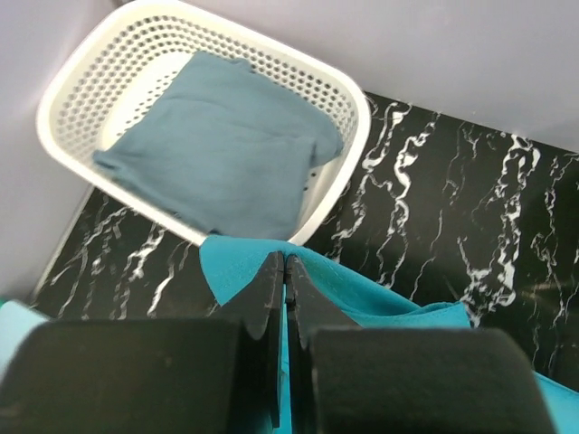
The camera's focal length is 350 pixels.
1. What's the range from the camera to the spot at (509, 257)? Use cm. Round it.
Roughly 41 cm.
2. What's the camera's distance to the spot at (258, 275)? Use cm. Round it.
Roughly 12 cm.
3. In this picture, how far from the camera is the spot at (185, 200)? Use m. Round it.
Roughly 0.42 m.
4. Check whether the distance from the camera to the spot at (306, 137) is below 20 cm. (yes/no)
No.
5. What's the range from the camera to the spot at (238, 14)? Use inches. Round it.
Roughly 17 in.
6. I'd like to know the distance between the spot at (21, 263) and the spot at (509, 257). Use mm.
Roughly 603 mm.
